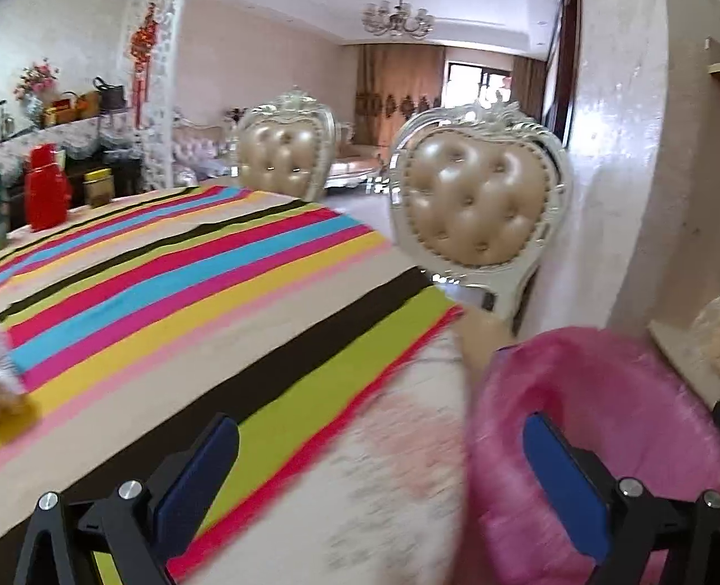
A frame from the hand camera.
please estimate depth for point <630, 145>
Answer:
37.9 centimetres
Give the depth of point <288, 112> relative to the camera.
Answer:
126.2 centimetres
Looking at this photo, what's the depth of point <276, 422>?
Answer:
21.1 centimetres
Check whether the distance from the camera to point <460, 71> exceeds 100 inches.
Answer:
Yes
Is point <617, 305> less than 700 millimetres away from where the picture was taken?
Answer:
Yes
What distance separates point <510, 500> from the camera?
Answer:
14.7 centimetres
